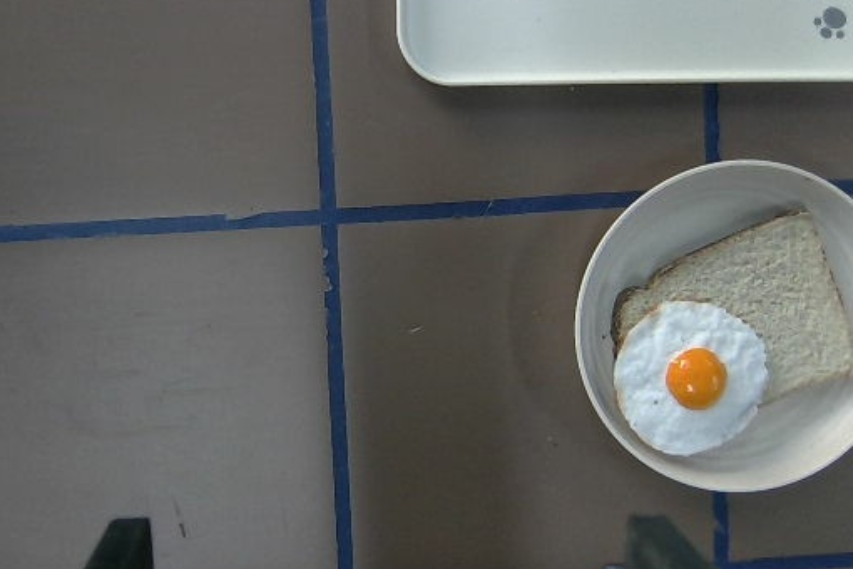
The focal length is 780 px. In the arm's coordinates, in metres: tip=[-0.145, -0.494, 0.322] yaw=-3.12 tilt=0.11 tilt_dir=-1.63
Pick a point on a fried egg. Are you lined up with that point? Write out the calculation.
Fried egg: pixel (691, 363)
Spot straight below the gripper: (342, 346)
Gap right in the image ~ 0.205 m
Gap up in the image ~ -0.010 m
Image right, in the arm's axes = (cos(yaw), sin(yaw)) = (cos(-3.12), sin(-3.12)) = (-1.000, -0.022)
Image up, in the arm's axes = (-sin(yaw), cos(yaw)) = (0.022, -1.000)
Move = gap right * image right + gap up * image up = 0.205 * (-1.000, -0.022) + (-0.010) * (0.022, -1.000) = (-0.205, 0.005) m
Goal = tip + move = (-0.145, -0.494) + (-0.205, 0.005) = (-0.350, -0.489) m
Length of the move = sqrt((-0.205)**2 + 0.005**2) = 0.205 m
Lined up (within 0.02 m)? 0.205 >= 0.02, so no
